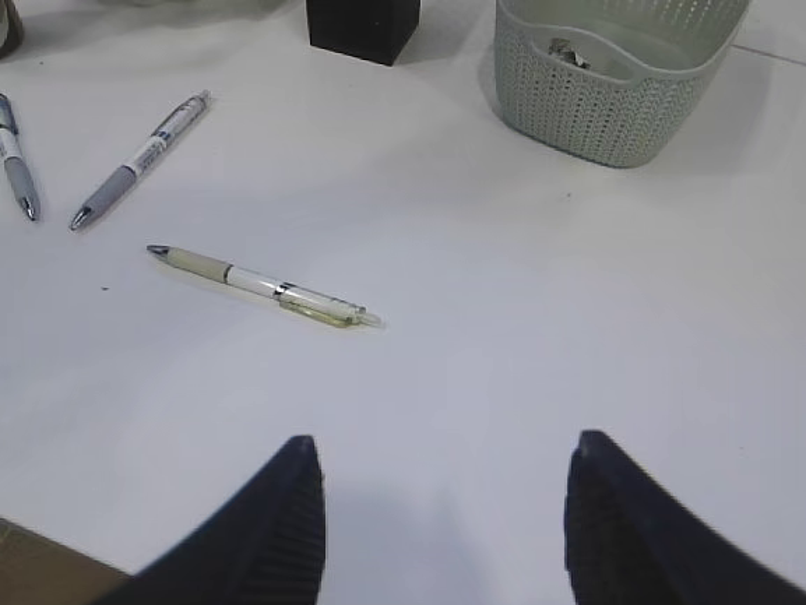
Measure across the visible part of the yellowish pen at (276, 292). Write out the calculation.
Real size: about 14.8 cm
Opposite edges: (148, 252), (378, 325)
Apparent size = sqrt((378 - 148)^2 + (325 - 252)^2) = 241 px
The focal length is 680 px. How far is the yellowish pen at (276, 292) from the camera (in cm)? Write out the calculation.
Depth = focal length * real size / apparent size = 680 * 14.8 / 241 = 41.8 cm
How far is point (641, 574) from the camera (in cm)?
8.3
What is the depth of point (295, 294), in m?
0.401
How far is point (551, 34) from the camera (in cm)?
43.5
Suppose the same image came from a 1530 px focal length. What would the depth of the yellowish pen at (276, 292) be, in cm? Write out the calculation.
Depth = focal length * real size / apparent size = 1530 * 14.8 / 241 = 94.0 cm
